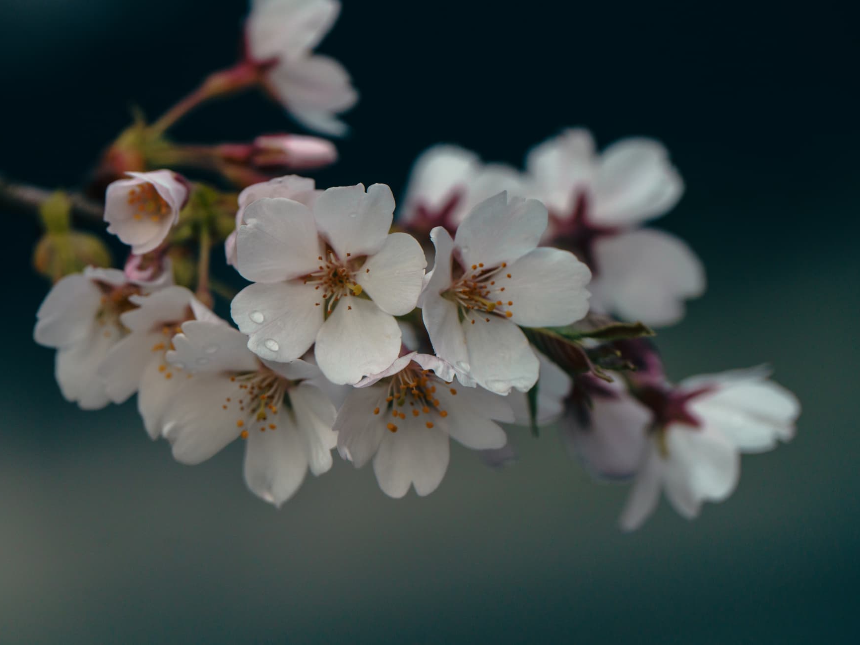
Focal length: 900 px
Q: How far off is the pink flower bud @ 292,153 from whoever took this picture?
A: approx. 15.0 cm
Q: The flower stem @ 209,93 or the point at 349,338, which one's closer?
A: the point at 349,338
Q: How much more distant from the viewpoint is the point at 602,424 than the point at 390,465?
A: approx. 3.7 cm
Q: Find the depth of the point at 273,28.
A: approx. 17.7 cm
